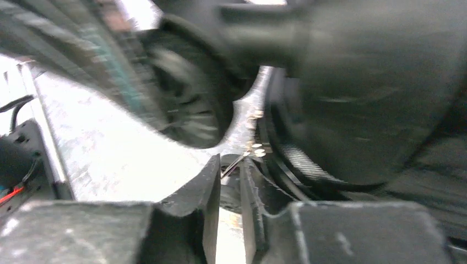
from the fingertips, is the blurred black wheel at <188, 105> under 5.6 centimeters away nope
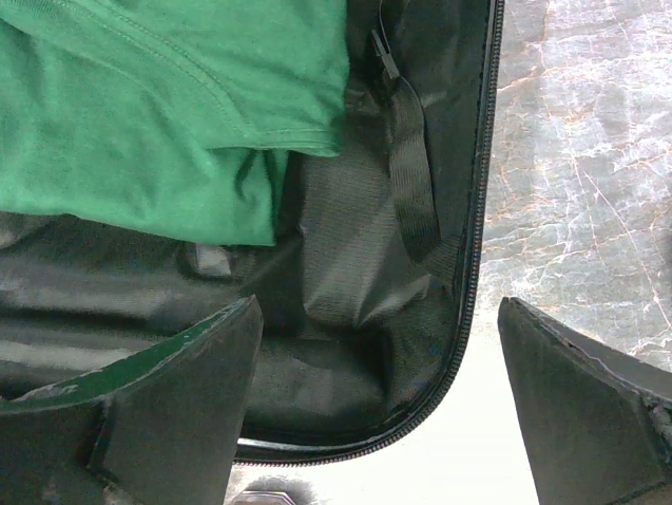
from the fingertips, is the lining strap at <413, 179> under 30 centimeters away yep
